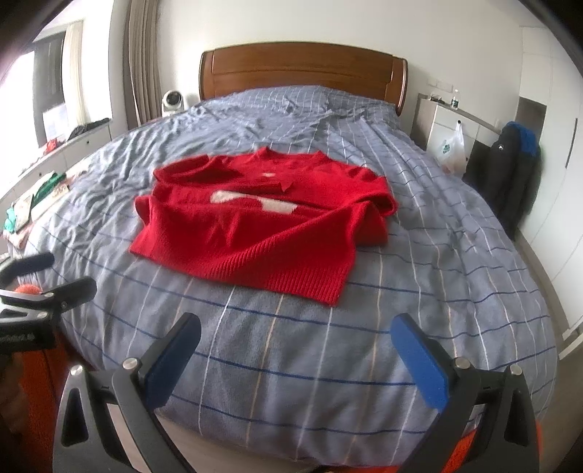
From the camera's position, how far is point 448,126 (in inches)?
44.32

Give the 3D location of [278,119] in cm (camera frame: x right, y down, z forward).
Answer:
(-7.5, -58.7, 88.8)

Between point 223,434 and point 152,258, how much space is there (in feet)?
0.658

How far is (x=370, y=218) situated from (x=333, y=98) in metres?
1.378

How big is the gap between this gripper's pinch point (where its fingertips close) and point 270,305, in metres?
0.079

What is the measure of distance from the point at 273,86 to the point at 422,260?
1.839 meters

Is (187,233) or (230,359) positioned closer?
(230,359)

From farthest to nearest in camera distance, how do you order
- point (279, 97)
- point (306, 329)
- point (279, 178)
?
point (279, 97), point (279, 178), point (306, 329)

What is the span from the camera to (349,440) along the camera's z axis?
0.465 ft

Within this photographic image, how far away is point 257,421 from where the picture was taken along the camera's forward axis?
0.493ft

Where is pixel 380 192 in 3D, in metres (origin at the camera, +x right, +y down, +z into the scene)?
(0.120, -0.082, 0.295)

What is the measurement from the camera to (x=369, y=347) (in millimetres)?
184

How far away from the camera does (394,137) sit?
0.707 metres

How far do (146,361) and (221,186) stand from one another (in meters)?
0.294

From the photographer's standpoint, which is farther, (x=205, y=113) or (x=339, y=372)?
(x=205, y=113)

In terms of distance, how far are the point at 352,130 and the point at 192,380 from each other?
0.925m

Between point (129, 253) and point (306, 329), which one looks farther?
point (129, 253)

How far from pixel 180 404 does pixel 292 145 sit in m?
0.561

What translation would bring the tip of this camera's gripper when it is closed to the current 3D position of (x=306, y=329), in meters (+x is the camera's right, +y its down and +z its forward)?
(0.009, 0.033, 0.062)

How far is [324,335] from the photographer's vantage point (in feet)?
0.618

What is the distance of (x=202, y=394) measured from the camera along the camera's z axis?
15.5cm

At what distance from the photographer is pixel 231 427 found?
145 millimetres

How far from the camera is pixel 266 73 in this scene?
1398 mm

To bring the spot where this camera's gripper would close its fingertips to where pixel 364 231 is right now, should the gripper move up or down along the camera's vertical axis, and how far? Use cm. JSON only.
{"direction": "up", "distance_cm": 5.8}

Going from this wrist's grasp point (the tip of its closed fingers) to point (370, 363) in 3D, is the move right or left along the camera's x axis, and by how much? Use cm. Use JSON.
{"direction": "right", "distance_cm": 6.6}

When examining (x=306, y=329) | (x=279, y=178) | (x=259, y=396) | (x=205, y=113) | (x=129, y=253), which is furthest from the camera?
(x=205, y=113)

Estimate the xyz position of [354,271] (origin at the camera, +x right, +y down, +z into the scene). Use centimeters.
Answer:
(6.4, 2.3, 23.6)
